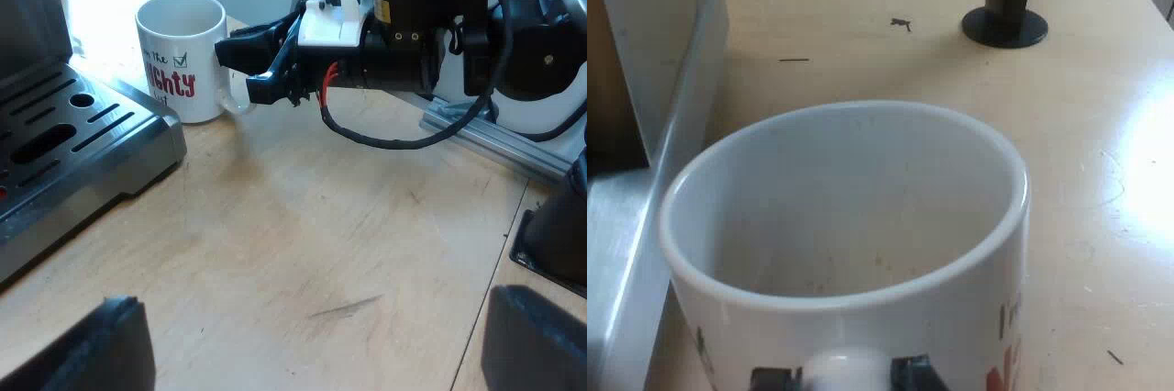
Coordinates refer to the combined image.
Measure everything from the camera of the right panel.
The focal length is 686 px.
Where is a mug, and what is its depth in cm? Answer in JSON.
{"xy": [843, 238], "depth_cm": 19.7}
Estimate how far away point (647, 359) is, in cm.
21.0
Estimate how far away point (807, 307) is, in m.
0.127
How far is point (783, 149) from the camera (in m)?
0.183
